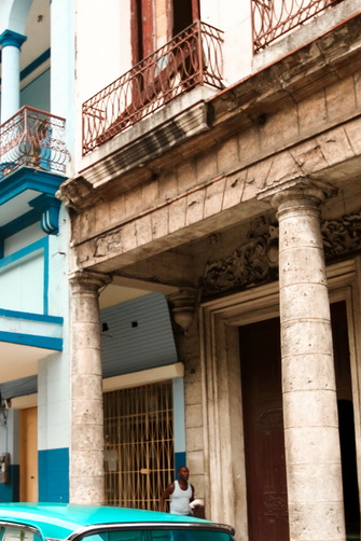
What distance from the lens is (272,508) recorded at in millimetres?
11332

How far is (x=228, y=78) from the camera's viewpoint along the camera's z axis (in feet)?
33.2

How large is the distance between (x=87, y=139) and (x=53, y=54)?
235 centimetres

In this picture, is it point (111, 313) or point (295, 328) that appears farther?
point (111, 313)

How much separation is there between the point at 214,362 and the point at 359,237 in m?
3.15

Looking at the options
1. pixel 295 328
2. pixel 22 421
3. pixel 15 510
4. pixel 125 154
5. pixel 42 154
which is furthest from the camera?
pixel 22 421

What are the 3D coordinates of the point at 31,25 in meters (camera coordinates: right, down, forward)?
(-3.04, -4.97, 16.27)

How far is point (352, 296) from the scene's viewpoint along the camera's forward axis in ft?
34.0

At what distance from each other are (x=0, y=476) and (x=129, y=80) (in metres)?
9.52

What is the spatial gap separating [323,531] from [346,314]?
3.79 m

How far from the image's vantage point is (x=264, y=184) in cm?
887

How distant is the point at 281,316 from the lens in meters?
8.22

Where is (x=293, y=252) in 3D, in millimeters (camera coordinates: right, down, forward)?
(1187, -178, 8303)

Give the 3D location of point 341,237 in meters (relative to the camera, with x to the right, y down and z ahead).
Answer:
(2.13, -0.42, 10.55)

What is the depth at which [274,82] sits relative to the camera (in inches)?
339

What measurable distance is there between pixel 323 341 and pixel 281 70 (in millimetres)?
2886

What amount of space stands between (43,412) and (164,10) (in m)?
6.43

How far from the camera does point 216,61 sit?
1029 centimetres

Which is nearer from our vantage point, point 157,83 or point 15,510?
point 15,510

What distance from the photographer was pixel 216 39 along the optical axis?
10.2m

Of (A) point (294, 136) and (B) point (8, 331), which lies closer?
(A) point (294, 136)

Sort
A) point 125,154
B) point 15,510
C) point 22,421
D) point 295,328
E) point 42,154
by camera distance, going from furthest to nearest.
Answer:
point 22,421, point 42,154, point 125,154, point 295,328, point 15,510

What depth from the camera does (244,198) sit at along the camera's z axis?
358 inches
